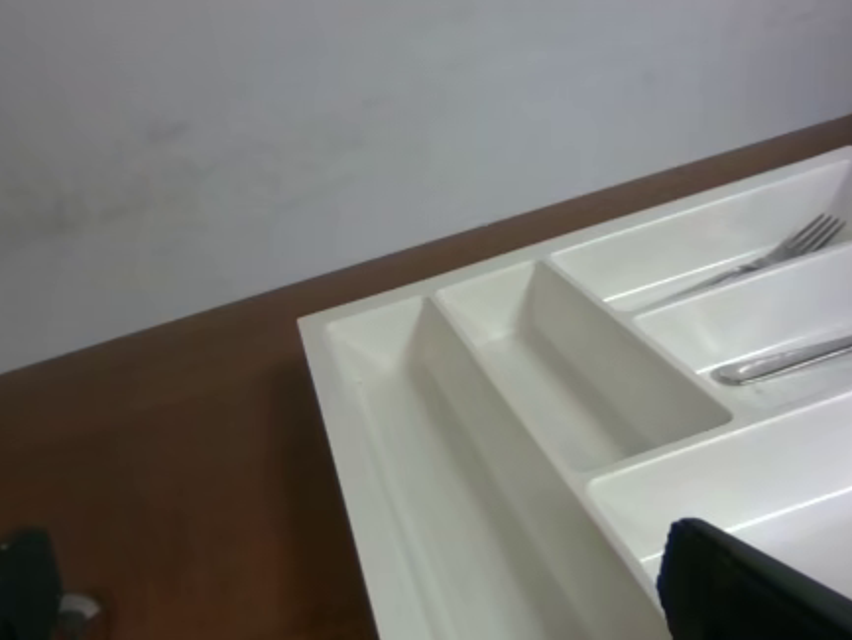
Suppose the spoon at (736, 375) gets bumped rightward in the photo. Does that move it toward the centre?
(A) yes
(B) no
B
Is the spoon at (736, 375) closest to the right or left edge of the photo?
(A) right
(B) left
A
